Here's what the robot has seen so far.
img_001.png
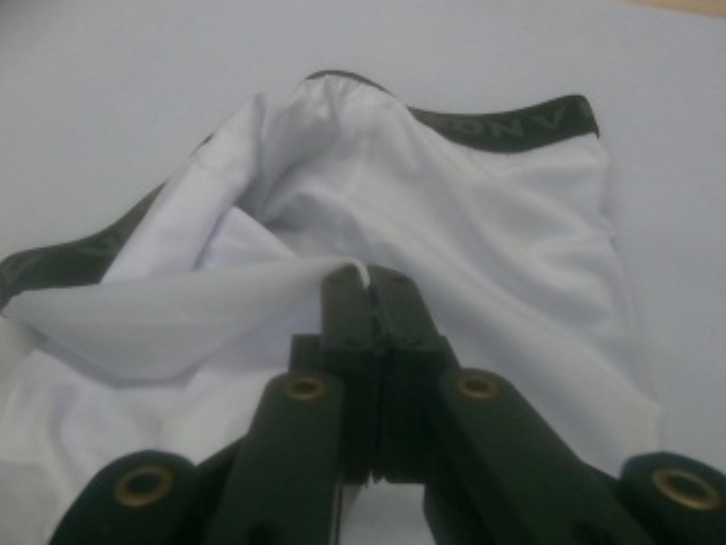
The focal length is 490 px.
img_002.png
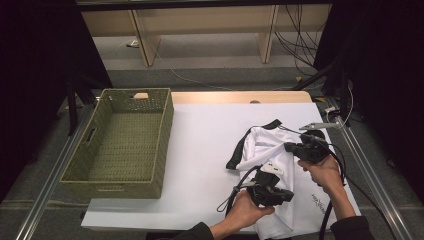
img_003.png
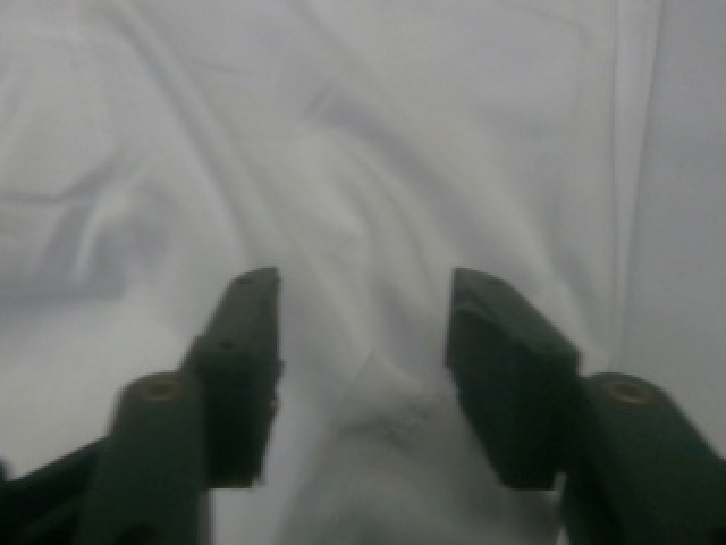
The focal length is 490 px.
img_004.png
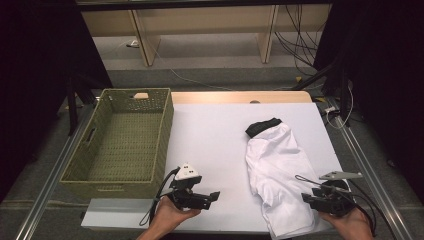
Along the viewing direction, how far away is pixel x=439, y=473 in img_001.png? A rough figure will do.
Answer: 8 cm
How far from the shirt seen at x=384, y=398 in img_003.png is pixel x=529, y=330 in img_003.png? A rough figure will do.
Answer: 5 cm
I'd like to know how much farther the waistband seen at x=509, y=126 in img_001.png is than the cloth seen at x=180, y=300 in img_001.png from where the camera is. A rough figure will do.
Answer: 7 cm
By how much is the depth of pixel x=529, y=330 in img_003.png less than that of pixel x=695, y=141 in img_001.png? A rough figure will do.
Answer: 17 cm
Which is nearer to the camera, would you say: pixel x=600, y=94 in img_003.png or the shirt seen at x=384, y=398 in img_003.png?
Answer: the shirt seen at x=384, y=398 in img_003.png
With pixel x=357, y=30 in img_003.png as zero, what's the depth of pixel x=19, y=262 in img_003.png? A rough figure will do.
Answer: -3 cm
